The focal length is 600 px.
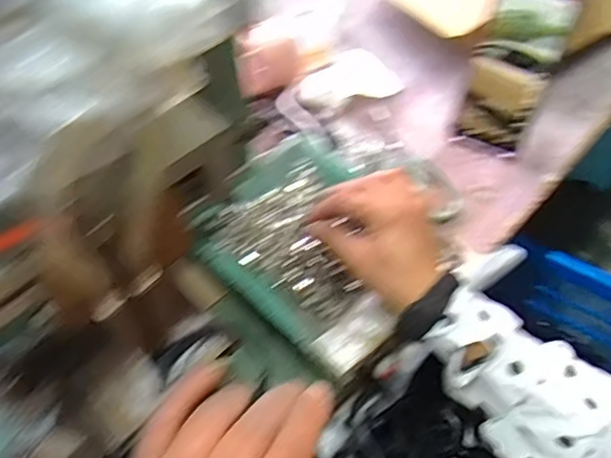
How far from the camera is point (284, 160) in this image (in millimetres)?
536

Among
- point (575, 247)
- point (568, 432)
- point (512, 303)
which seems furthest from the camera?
point (575, 247)

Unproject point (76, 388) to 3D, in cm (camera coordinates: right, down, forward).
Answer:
(-11.3, 7.9, 30.1)

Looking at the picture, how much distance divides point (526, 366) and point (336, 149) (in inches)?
10.65

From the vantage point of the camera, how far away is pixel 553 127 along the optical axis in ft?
2.12

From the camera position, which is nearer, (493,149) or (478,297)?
(478,297)

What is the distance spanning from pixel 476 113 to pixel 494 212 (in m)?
0.11

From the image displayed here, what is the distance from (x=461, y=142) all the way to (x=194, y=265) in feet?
1.08

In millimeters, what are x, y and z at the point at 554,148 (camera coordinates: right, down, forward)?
(270, -87, 639)

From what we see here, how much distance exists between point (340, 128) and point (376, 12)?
0.645 ft

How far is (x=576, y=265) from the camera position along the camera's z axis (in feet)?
3.10

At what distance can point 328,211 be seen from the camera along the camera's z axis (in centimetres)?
45.0

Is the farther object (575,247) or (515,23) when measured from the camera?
(575,247)

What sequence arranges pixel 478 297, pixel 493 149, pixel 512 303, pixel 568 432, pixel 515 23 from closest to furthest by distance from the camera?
pixel 568 432 < pixel 478 297 < pixel 515 23 < pixel 493 149 < pixel 512 303

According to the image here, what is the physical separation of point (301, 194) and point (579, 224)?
48.20 inches

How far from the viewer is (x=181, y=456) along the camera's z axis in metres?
0.26

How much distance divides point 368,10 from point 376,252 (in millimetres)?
407

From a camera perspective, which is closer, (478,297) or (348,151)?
(478,297)

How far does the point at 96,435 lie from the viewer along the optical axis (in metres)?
0.30

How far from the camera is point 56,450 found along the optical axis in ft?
0.94

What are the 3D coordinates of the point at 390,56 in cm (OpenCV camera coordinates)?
(10.4, -21.2, 72.6)

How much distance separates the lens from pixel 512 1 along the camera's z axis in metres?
0.55

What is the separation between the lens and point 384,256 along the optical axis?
420 mm
